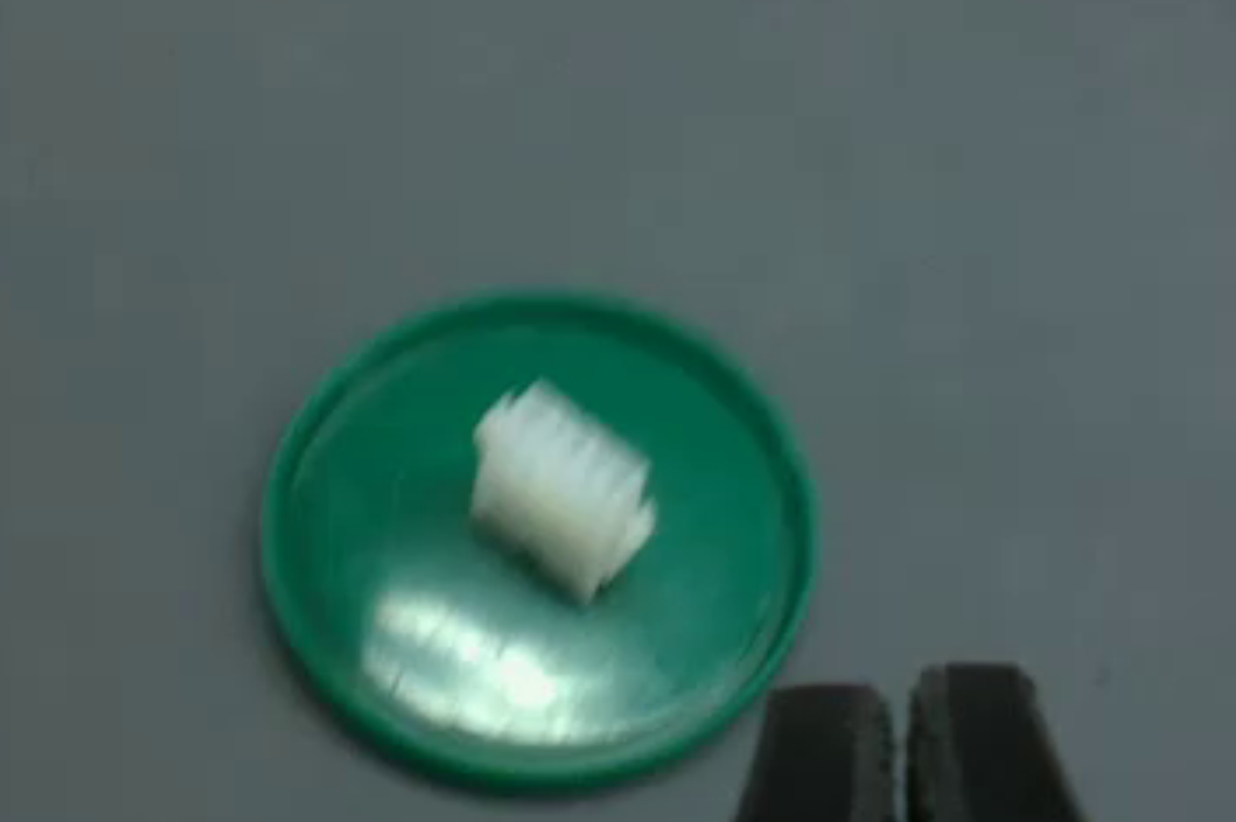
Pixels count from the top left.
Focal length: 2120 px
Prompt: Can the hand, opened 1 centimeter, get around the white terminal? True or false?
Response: false

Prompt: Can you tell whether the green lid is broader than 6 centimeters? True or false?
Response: true

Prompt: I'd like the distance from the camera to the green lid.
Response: 32.8 centimeters

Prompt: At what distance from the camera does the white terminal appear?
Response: 32.6 centimeters

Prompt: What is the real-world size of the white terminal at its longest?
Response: 3.3 centimeters

